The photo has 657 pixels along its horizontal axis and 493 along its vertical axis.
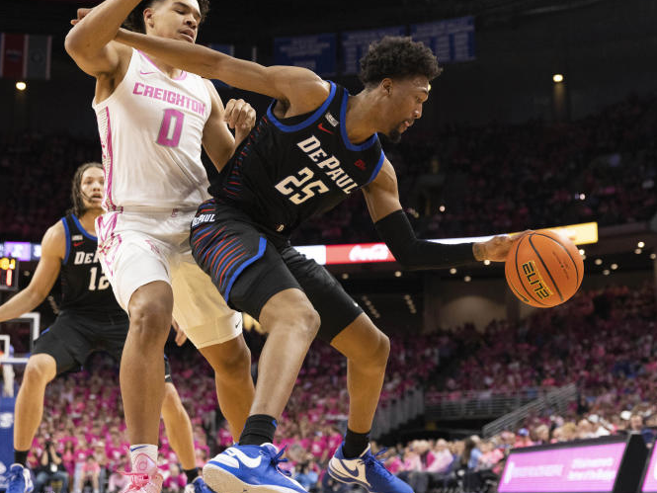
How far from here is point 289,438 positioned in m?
17.2

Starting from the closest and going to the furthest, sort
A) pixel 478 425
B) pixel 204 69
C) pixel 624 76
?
pixel 204 69
pixel 478 425
pixel 624 76

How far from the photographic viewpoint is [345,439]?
13.3 ft

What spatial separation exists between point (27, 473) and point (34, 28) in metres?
21.6

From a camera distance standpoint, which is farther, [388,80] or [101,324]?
[101,324]

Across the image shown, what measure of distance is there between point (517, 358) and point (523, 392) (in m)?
2.09

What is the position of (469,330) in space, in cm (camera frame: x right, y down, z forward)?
(379, 225, 2456)

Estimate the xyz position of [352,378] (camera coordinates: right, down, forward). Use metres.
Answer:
(0.10, 0.56, 3.91)

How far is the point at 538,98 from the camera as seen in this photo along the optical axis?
25.9m

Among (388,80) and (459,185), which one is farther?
(459,185)

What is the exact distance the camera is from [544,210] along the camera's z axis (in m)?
22.4

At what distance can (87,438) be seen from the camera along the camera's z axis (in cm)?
1733

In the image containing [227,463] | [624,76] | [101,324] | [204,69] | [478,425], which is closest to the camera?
[227,463]

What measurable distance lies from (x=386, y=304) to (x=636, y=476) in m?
19.7

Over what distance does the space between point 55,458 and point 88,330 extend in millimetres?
9724

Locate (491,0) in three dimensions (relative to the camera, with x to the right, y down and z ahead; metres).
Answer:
(4.16, -6.28, 23.27)

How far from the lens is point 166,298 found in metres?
3.39

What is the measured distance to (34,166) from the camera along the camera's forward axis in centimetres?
2509

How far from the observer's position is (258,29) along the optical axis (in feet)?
84.6

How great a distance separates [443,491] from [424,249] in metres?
11.3

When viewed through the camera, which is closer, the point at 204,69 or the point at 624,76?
the point at 204,69

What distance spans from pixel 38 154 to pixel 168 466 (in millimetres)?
13084

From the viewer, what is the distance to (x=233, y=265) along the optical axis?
3.17m
